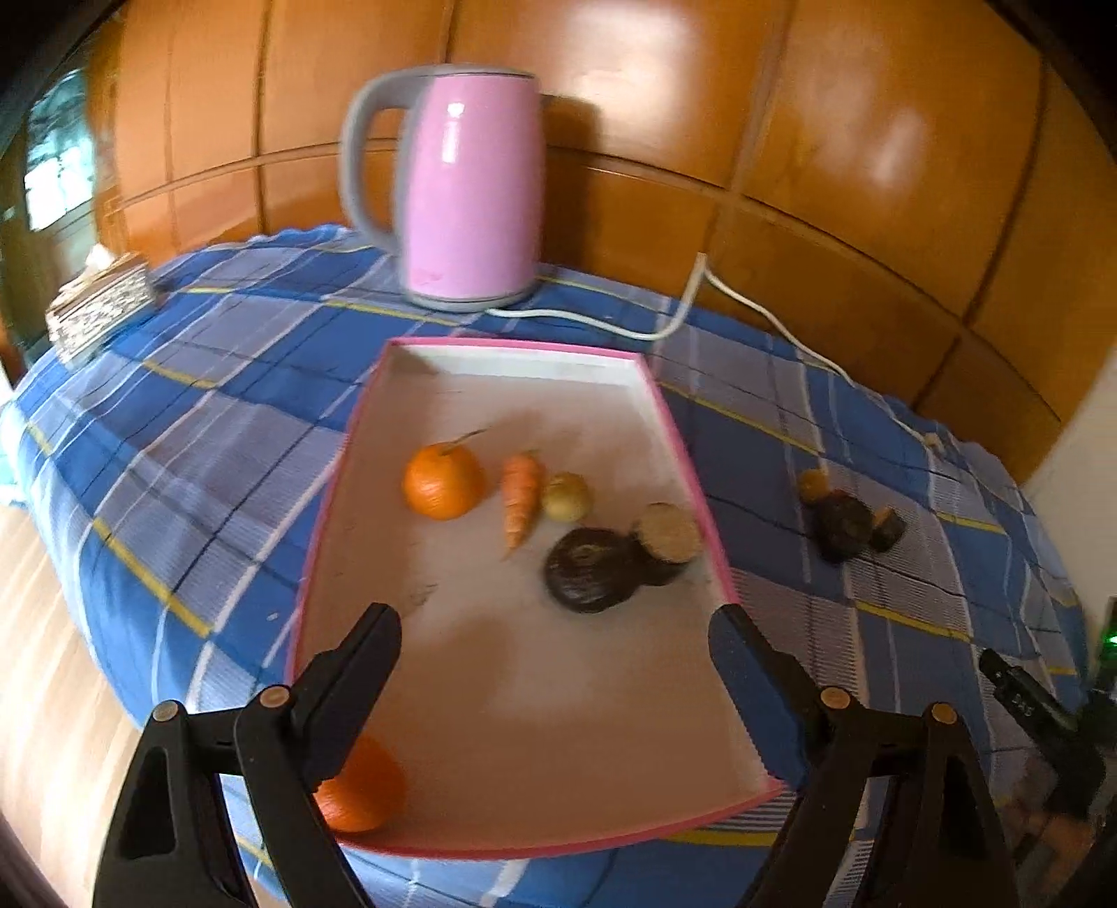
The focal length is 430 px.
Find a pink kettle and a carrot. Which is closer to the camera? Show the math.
Pink kettle: pixel (467, 197), depth ~ 29.8 cm
Carrot: pixel (521, 483), depth ~ 22.0 cm
Depths: 22.0 < 29.8
Closer to the camera: carrot
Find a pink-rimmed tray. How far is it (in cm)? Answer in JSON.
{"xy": [537, 726], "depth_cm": 15.6}
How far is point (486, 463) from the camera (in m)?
0.248
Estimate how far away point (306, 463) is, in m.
0.232
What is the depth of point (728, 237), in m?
0.422
